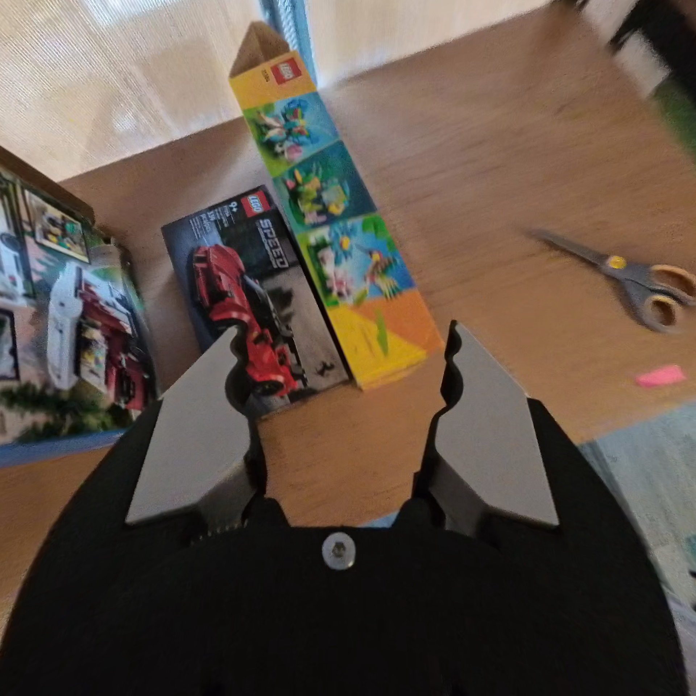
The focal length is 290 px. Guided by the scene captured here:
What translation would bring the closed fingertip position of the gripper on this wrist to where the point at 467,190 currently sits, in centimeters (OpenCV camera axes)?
(16.8, -20.6, 25.5)

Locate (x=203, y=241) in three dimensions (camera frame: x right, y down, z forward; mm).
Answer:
(-174, -127, 350)

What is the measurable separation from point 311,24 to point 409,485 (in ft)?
1.985

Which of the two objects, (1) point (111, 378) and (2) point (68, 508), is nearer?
(2) point (68, 508)

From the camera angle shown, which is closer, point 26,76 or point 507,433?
point 507,433

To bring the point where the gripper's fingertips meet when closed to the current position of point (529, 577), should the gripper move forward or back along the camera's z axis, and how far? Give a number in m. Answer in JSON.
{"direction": "back", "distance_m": 0.105}

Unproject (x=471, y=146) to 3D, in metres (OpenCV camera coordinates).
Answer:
(0.178, -0.291, 0.421)

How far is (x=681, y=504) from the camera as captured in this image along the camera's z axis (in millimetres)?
1347

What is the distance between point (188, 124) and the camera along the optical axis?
44.2cm

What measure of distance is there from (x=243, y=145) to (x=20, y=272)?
13.11 inches

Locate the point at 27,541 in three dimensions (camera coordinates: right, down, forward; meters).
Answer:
(-0.393, 0.237, 0.357)

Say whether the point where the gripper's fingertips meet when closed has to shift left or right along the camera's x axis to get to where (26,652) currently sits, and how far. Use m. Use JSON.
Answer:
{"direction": "left", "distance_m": 0.047}

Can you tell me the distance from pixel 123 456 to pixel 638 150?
2.084ft

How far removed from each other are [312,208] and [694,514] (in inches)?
84.60

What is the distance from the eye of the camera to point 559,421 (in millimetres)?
344

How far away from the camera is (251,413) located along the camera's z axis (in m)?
0.310

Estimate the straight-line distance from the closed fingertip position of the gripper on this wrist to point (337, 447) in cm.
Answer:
24.5

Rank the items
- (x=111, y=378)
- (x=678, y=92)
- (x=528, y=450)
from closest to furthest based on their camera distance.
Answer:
(x=528, y=450)
(x=111, y=378)
(x=678, y=92)

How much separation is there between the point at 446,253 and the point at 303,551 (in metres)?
0.404

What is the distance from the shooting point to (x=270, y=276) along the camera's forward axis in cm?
33.7

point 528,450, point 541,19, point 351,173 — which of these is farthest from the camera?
point 541,19

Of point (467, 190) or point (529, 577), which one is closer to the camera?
point (529, 577)

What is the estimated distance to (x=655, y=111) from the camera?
411mm

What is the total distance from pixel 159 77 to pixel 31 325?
359 millimetres

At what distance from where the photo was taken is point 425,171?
0.418 m

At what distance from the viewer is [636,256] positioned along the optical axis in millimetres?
374

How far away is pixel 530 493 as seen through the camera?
0.205ft
